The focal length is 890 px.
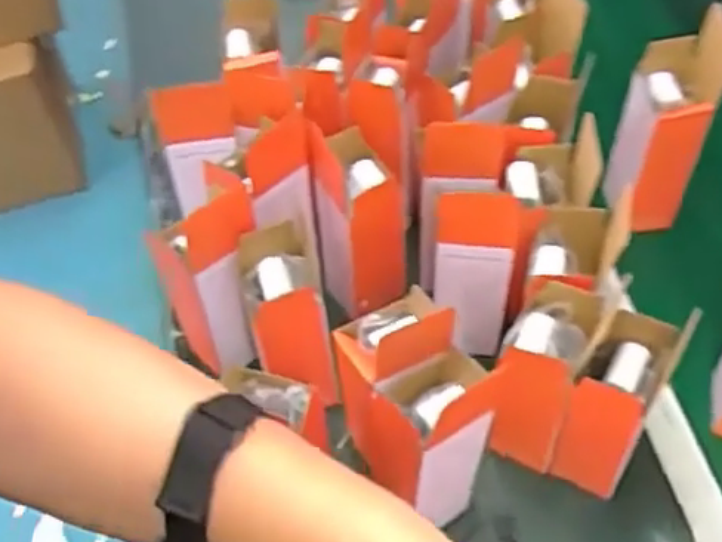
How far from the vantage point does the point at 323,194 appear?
2.397 ft

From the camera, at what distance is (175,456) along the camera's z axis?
0.37m

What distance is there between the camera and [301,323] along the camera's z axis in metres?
0.68

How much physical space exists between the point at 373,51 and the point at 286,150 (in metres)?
0.15

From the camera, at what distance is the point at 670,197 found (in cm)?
87.1

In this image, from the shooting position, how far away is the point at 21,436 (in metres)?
0.39

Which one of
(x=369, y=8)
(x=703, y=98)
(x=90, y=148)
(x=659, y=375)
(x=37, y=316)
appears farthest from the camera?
(x=90, y=148)

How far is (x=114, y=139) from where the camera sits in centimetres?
203.6

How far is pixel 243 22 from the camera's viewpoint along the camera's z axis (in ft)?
2.82

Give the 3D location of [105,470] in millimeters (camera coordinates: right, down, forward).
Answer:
(-107, 84, 379)

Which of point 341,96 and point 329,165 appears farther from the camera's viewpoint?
point 341,96

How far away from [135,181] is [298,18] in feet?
3.19

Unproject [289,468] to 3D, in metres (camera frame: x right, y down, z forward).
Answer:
(-0.030, 0.082, 0.371)

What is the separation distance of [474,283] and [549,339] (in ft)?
0.30

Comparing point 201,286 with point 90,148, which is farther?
point 90,148

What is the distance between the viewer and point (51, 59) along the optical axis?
1.83 meters

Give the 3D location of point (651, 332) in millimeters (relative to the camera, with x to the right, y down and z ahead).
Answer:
(210, 44, 635)

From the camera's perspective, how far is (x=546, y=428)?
75.4cm

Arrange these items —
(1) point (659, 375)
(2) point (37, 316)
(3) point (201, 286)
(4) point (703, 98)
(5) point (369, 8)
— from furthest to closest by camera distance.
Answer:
1. (5) point (369, 8)
2. (4) point (703, 98)
3. (3) point (201, 286)
4. (1) point (659, 375)
5. (2) point (37, 316)

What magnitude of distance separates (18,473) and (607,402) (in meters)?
0.39

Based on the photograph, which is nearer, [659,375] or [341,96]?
[659,375]

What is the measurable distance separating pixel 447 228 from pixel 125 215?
4.786 ft
